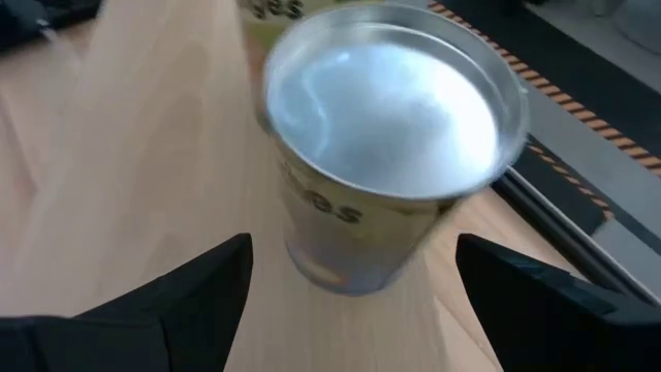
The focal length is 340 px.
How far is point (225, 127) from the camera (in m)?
0.20
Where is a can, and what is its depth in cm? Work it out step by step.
Position in the image: (396, 101)
Endpoints: (280, 40), (448, 212)
Size in the image = sqrt((448 - 280)^2 + (212 - 40)^2) = 240 px
Actual size ≈ 7.0 cm
Depth = focal length * actual size / size in the image = 340 * 7.0 / 240 = 9.9 cm
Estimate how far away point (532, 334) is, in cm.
7.4
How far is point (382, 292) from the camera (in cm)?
15.9
